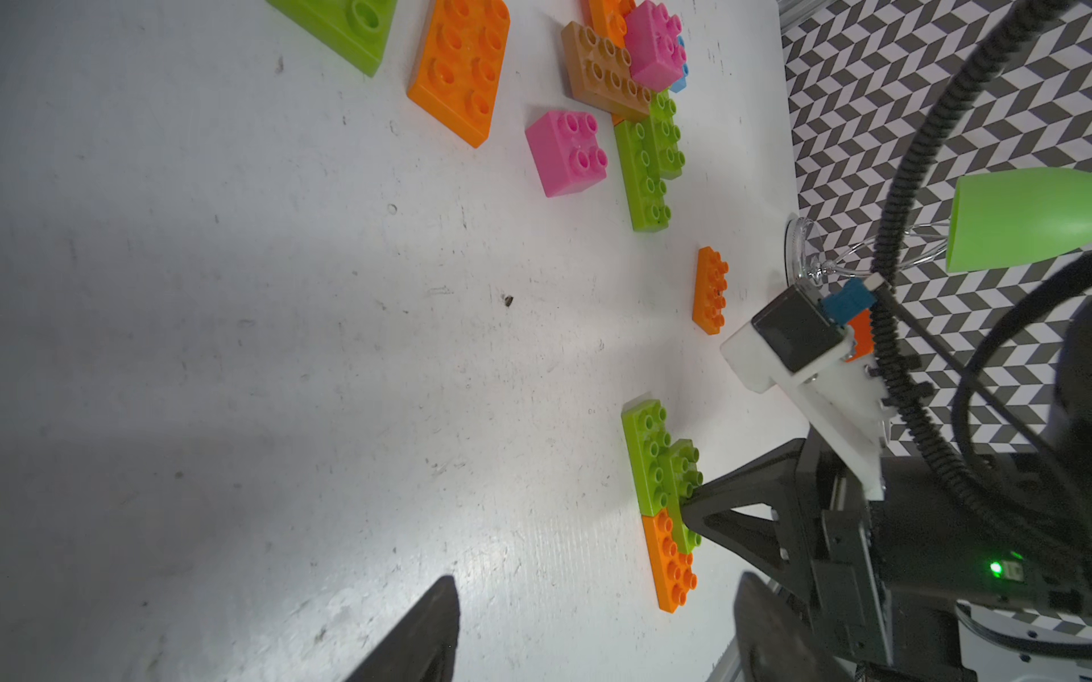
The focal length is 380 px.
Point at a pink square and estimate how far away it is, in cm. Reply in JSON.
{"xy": [570, 159], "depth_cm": 18.9}
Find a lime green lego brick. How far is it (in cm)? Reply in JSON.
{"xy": [642, 420], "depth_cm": 23.4}
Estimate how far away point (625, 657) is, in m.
0.225
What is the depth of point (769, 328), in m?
0.181
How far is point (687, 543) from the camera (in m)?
0.253
